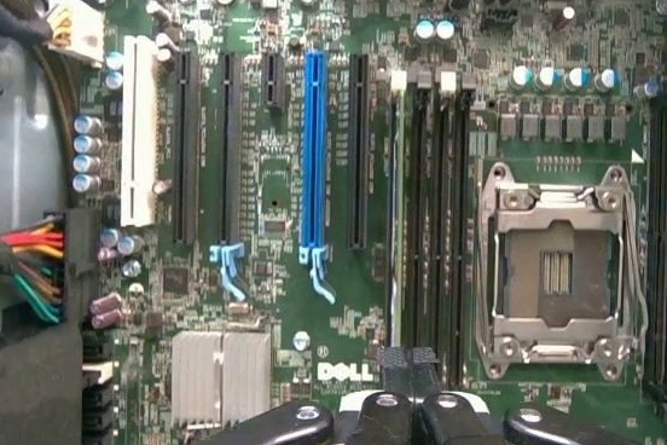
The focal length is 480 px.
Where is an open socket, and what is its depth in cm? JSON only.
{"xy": [558, 269], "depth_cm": 22.7}
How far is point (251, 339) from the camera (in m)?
0.223
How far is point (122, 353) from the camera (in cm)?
23.0
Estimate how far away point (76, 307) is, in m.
0.210
